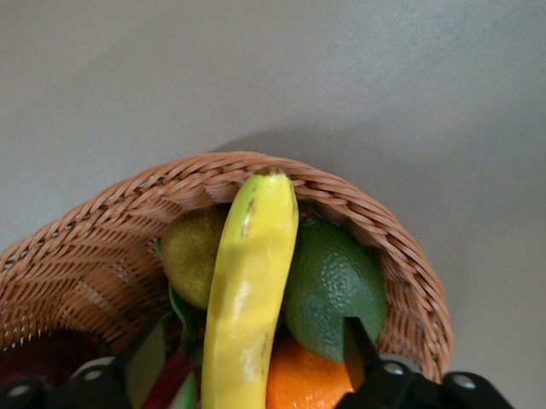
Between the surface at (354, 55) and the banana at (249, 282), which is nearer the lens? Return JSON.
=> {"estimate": "banana at (249, 282)"}
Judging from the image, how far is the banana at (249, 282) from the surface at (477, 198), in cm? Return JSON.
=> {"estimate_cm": 17.6}
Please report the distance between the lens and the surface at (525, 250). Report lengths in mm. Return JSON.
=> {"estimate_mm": 237}
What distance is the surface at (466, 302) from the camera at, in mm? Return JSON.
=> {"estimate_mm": 249}
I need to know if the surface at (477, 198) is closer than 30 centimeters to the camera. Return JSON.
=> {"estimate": true}
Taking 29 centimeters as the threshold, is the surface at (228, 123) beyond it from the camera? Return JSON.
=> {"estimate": false}
